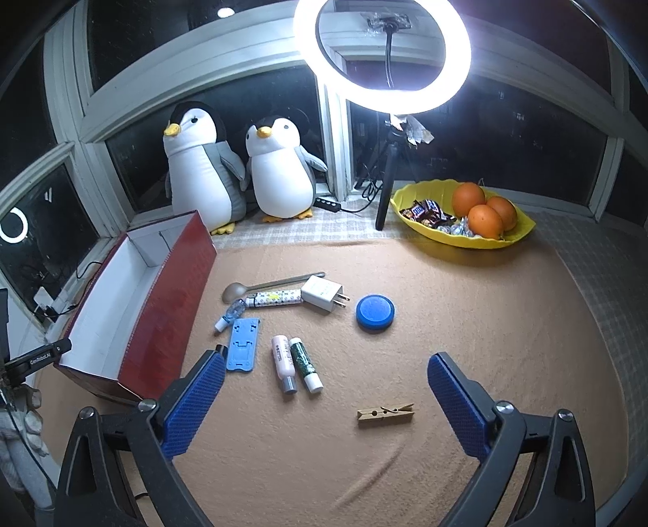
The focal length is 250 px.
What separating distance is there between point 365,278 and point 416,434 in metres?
0.233

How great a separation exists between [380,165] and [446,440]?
46.6 centimetres

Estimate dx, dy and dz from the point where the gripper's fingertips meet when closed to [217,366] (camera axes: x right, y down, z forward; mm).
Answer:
(-50, 2, -27)

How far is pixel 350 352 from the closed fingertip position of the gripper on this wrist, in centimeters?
17.6

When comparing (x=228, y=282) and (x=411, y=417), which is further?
(x=228, y=282)

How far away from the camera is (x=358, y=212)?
0.511m

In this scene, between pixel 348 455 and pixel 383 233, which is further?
pixel 383 233

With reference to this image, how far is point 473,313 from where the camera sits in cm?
30.9

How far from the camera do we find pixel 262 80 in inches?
15.42

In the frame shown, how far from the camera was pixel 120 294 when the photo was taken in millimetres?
365

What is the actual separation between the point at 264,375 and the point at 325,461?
0.125 metres

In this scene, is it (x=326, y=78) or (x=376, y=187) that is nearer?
(x=326, y=78)

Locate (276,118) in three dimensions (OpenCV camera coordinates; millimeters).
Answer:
(-91, -306, 393)

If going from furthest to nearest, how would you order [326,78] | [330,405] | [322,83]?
[322,83], [326,78], [330,405]

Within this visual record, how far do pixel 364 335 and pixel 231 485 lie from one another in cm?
24.5

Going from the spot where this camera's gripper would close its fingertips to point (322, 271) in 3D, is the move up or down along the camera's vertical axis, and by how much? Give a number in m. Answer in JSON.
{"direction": "up", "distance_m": 0.052}

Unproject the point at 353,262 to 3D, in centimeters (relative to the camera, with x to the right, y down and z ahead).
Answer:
(4.6, -3.2, 40.4)

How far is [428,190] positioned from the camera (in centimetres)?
48.1

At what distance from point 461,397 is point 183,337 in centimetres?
34.7

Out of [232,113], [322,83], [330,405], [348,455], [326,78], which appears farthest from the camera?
[232,113]

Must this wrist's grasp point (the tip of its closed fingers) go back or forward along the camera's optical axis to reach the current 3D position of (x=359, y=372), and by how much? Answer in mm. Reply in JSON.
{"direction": "forward", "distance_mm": 146}

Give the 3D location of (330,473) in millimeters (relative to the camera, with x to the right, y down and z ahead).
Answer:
(5, 193, 198)

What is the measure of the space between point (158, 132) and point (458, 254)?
75.8 centimetres

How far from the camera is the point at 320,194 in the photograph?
565 mm

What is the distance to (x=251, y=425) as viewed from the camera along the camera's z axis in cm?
23.9

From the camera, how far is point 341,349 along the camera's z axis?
299 mm

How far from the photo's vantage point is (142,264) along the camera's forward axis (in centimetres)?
44.3
